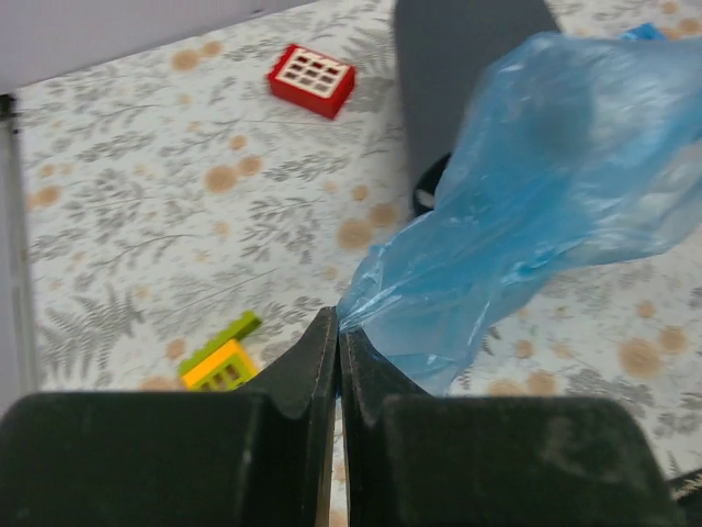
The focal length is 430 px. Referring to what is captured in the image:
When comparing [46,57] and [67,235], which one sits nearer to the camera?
[67,235]

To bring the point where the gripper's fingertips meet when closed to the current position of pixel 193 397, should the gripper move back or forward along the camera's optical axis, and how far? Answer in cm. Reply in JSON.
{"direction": "back", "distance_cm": 11.6}

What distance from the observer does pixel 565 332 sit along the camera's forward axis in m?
0.451

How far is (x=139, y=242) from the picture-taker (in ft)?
1.683

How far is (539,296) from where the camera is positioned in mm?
464

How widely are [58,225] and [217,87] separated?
0.884ft

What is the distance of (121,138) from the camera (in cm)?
56.1

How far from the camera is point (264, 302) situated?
1.577ft

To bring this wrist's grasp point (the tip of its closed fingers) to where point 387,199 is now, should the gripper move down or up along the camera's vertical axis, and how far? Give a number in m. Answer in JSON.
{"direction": "up", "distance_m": 0.099}

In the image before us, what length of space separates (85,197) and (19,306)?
5.96 inches

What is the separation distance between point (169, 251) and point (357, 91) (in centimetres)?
31.3

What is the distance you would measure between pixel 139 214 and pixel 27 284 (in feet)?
0.509

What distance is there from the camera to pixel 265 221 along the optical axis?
511 millimetres

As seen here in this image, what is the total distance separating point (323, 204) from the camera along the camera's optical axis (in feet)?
1.686

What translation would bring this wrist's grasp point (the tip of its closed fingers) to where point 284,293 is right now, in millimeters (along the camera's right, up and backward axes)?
(-63, -11, -333)

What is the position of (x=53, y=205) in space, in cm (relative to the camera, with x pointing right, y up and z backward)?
(-36.4, 7.8, -53.6)

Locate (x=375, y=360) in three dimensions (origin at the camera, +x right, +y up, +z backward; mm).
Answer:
(7, -21, -96)

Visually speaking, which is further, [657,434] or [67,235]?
[67,235]

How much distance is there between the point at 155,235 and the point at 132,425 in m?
0.528

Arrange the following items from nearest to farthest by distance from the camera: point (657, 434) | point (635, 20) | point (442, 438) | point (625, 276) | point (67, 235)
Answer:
1. point (442, 438)
2. point (657, 434)
3. point (625, 276)
4. point (67, 235)
5. point (635, 20)

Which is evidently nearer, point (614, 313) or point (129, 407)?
point (129, 407)

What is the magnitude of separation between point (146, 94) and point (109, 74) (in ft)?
0.237

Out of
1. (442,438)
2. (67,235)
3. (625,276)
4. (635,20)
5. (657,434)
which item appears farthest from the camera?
(635,20)

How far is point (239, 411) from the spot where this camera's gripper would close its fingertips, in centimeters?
11.7

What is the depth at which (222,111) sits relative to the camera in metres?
0.565

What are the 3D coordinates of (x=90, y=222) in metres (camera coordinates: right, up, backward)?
(-0.311, 0.056, -0.526)

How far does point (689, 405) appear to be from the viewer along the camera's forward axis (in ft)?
1.384
